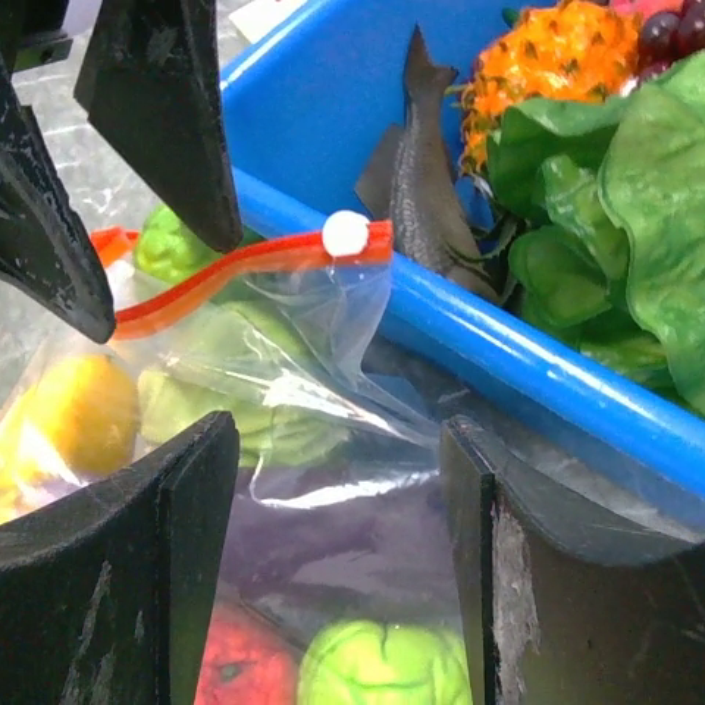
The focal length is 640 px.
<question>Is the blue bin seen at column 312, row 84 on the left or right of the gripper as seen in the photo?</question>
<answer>Left</answer>
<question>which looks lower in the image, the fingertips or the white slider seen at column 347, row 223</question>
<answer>The fingertips</answer>
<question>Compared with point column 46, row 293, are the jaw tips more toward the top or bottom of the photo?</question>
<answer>Bottom</answer>
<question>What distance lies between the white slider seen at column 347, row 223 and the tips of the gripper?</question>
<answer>Roughly 89 mm</answer>
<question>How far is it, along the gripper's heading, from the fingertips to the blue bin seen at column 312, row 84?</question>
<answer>Roughly 226 mm</answer>
